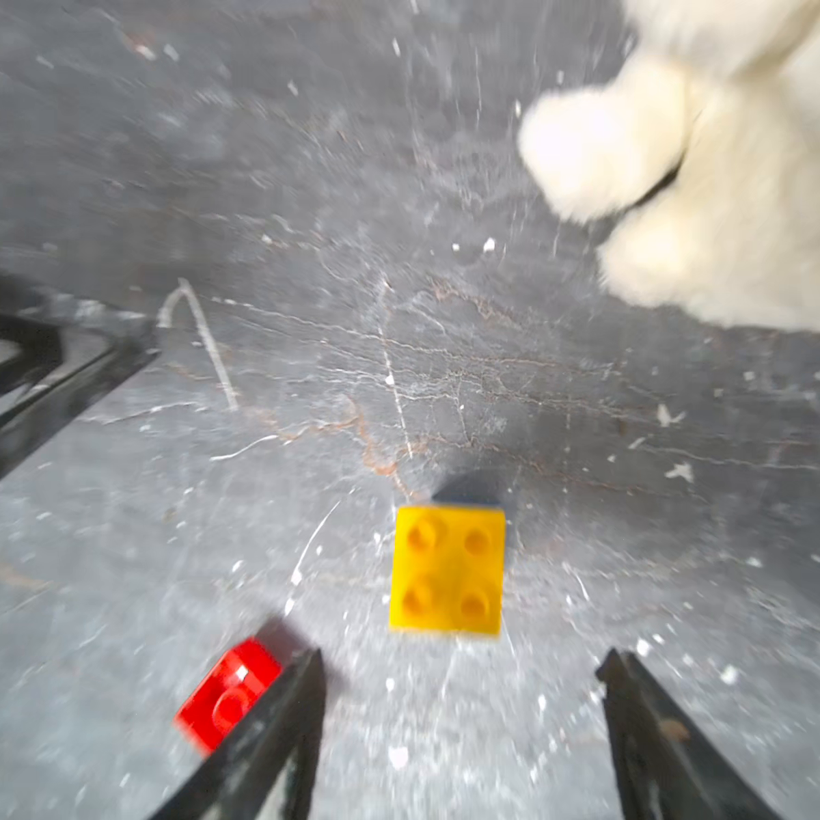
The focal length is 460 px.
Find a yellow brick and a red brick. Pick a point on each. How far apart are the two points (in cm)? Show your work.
Yellow brick: at (449, 572), depth ≈ 13.1 cm
Red brick: at (226, 693), depth ≈ 18.3 cm
Offset across the image ≈ 11.0 cm
Depth offset = 18.3 - 13.1 = 5.2 cm
Distance = sqrt(offset across the image^2 + depth offset^2) = sqrt(11.0^2 + 5.2^2) = 12.2 cm
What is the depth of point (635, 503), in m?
0.206
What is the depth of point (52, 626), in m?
0.211
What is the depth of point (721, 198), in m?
0.164
